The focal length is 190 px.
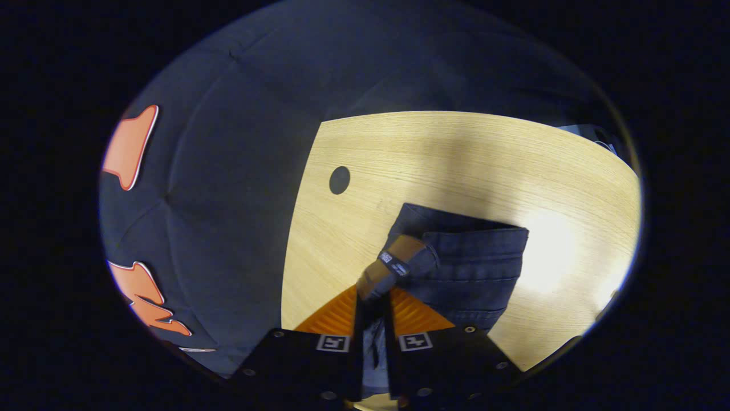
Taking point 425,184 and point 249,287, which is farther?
point 249,287

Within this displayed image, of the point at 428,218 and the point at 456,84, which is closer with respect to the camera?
the point at 428,218

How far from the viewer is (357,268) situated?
11.26 inches

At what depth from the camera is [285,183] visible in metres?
0.373

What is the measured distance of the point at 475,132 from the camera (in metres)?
0.190

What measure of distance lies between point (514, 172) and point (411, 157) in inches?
5.71

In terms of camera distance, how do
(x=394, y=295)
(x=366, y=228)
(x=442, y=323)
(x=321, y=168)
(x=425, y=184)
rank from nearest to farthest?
(x=442, y=323) → (x=394, y=295) → (x=425, y=184) → (x=366, y=228) → (x=321, y=168)

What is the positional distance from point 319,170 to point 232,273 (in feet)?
1.048

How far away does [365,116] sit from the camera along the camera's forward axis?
32.1cm

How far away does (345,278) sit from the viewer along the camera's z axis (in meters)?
0.300

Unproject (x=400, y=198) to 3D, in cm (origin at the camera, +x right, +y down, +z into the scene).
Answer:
(4.7, -1.9, 25.2)

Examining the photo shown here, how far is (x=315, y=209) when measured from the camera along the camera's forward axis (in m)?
0.370

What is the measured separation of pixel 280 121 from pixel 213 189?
0.200 metres

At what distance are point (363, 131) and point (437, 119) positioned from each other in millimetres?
143

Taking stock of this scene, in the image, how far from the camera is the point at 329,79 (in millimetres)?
310

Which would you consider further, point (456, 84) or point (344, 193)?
point (456, 84)

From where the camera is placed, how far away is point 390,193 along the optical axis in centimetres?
26.3

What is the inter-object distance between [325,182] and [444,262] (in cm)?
27.8

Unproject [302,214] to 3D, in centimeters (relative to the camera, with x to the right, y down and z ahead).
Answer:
(-14.5, 1.1, 39.8)

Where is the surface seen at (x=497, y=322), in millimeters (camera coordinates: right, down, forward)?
(154, 150, 133)

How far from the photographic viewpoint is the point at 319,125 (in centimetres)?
40.5

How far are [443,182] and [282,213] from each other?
33.8 cm

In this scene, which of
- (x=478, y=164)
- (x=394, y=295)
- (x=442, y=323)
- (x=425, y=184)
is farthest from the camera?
(x=425, y=184)
